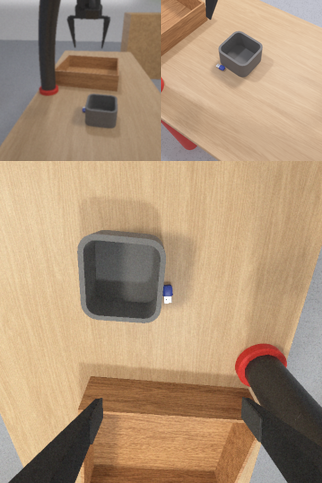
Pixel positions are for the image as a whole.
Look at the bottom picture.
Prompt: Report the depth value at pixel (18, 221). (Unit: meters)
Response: 0.309 meters, roughly.

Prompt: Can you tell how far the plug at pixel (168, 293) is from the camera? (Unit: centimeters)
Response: Depth: 35.1 centimeters.

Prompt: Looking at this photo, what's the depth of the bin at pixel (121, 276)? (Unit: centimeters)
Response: 34.4 centimeters or so.

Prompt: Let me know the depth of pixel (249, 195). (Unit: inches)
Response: It's about 11.9 inches away.

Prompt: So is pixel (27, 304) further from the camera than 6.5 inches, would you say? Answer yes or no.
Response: yes

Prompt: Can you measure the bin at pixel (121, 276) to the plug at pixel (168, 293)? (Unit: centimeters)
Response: My estimate is 7.6 centimeters.

